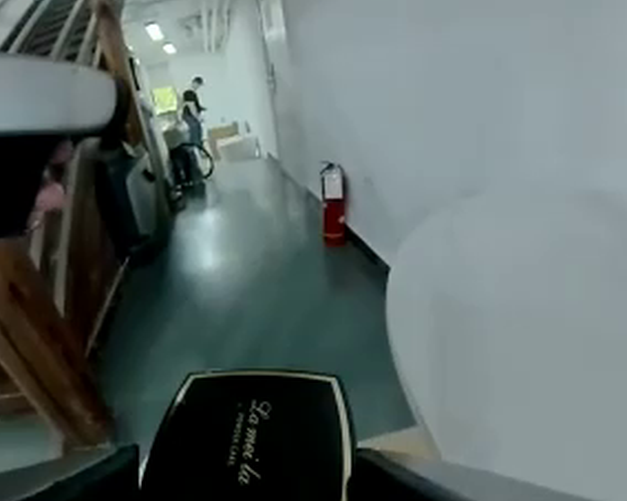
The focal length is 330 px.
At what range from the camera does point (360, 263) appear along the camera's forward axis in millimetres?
1766

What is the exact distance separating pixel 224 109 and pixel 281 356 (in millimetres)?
4074

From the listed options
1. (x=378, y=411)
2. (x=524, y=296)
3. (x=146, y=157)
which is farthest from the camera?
(x=146, y=157)

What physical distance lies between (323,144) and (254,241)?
2.504 feet

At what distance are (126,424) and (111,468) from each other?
113.6cm

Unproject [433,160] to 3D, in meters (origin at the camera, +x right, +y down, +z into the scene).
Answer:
(0.392, -0.294, 1.084)

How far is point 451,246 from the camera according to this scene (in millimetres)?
278

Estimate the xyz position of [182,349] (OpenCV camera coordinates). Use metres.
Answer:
(-0.532, 0.406, 1.251)

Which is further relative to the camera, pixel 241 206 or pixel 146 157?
pixel 241 206

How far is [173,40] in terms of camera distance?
12.546 ft

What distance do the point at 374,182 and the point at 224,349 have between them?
3.261 feet

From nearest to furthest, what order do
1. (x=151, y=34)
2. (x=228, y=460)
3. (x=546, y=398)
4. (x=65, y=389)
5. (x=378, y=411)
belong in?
(x=228, y=460), (x=546, y=398), (x=65, y=389), (x=378, y=411), (x=151, y=34)

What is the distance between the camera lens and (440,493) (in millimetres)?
71

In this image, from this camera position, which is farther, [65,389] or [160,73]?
[160,73]

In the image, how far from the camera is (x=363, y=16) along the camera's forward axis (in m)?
1.267

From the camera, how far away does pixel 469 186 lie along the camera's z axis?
0.943 meters

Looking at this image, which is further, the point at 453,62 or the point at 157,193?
the point at 157,193

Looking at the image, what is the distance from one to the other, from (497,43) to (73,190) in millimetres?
1608

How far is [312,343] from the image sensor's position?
1.273 m

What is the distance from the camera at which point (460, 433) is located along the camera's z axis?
127 mm

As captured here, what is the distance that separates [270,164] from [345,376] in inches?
126.34

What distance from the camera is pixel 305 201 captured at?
269.0 cm

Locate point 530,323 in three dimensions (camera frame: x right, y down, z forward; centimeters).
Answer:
(13.1, 4.0, 18.6)
